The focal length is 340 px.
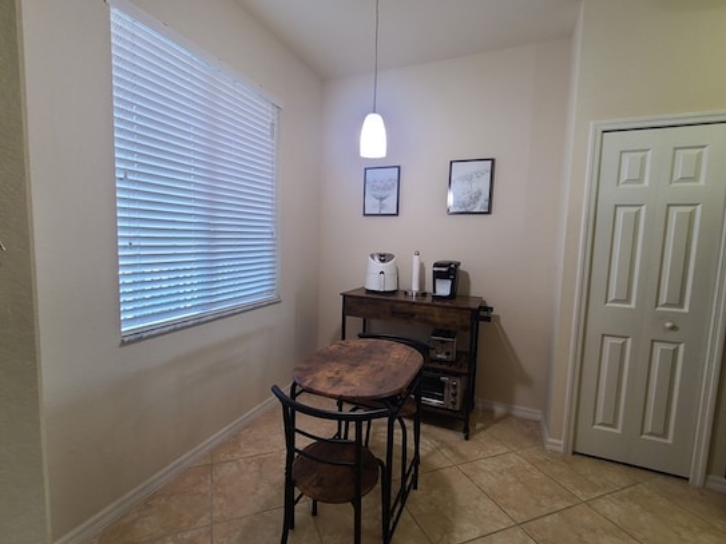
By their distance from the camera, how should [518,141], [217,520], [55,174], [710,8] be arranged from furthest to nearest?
[518,141] > [710,8] > [217,520] > [55,174]

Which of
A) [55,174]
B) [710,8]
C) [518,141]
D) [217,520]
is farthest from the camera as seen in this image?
[518,141]

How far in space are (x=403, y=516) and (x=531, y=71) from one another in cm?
308

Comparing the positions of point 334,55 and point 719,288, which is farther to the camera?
point 334,55

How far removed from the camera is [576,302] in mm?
2279

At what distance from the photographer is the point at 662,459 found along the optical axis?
87.6 inches

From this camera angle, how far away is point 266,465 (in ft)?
6.73

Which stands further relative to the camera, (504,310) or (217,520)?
(504,310)

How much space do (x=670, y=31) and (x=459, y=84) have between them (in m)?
1.23

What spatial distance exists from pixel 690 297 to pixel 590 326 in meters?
0.51

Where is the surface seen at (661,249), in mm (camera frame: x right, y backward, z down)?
(1730, -2122, -136)

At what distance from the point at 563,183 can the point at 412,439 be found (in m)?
2.10

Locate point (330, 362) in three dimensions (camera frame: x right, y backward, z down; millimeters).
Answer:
(-163, -1615, 434)

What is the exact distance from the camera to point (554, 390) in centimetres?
238

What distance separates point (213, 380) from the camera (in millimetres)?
2137

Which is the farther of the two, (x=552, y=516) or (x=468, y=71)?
(x=468, y=71)

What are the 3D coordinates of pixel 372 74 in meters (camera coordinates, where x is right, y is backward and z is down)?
(0.07, -2.99, -1.76)

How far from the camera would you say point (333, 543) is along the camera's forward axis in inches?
61.6

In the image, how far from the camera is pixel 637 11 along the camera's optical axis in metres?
2.06

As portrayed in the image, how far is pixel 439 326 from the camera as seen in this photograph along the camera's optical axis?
253 centimetres

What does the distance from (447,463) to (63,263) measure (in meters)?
2.34

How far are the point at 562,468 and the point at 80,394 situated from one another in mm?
2703

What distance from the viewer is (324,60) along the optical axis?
282cm
